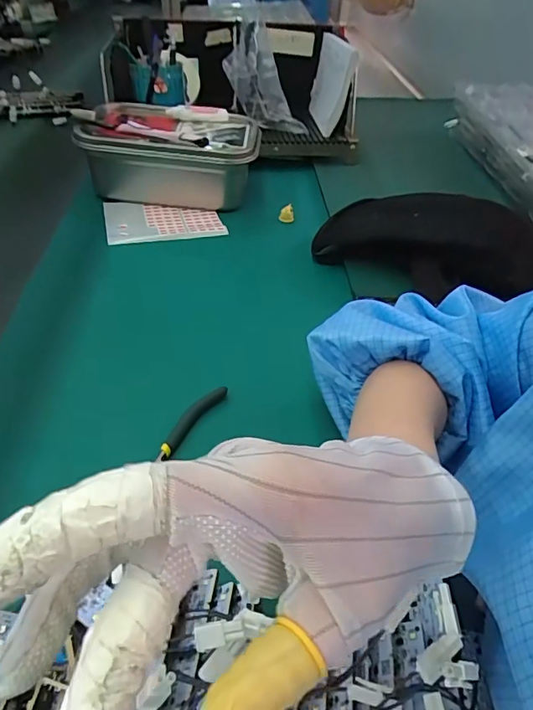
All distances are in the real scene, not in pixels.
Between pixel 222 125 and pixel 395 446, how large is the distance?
65.9 centimetres

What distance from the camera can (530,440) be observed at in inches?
10.17

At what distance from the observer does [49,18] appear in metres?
1.78

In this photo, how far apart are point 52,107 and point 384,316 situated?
3.091 ft

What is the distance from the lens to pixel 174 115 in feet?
2.30

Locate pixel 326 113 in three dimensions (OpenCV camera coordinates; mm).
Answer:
(103, -416, 832)

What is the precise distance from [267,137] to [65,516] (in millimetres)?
800

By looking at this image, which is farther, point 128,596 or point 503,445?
point 503,445

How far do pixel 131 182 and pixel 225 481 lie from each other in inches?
24.56

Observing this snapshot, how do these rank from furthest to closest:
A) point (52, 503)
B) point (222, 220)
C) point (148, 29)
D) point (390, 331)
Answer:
1. point (148, 29)
2. point (222, 220)
3. point (390, 331)
4. point (52, 503)

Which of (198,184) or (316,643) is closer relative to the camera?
(316,643)

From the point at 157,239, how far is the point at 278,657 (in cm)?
56.6

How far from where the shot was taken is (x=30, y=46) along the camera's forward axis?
1363 millimetres

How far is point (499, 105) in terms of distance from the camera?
889mm

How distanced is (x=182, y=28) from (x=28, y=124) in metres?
0.35

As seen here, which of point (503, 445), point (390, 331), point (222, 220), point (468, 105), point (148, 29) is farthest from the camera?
point (468, 105)

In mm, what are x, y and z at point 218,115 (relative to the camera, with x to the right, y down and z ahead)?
(-72, -356, 720)

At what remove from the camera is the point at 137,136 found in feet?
2.10

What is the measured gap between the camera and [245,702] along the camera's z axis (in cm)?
12.3

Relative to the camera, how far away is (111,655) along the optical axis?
12.3cm

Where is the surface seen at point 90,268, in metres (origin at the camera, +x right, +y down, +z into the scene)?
(-0.214, -0.106, 0.589)

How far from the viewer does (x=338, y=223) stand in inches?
22.54

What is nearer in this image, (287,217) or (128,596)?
(128,596)
